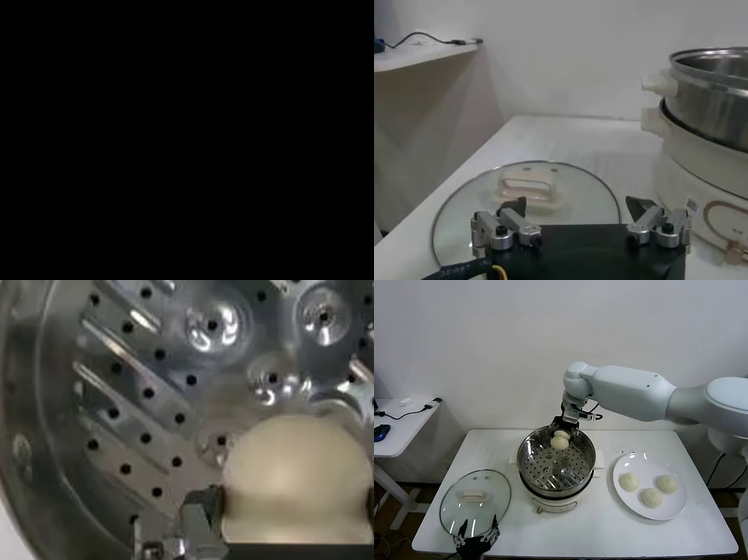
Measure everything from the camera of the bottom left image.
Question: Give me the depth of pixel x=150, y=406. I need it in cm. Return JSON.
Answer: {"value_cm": 30.7}

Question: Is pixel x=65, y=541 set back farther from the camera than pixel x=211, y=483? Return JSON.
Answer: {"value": false}

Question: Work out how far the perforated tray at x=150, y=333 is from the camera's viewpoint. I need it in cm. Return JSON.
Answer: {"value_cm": 29.7}

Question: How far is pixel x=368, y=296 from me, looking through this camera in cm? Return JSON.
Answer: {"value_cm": 29.4}

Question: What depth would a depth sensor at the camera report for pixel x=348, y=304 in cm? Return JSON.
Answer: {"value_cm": 29.3}

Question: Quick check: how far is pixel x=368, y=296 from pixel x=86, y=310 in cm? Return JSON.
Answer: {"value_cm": 17.7}

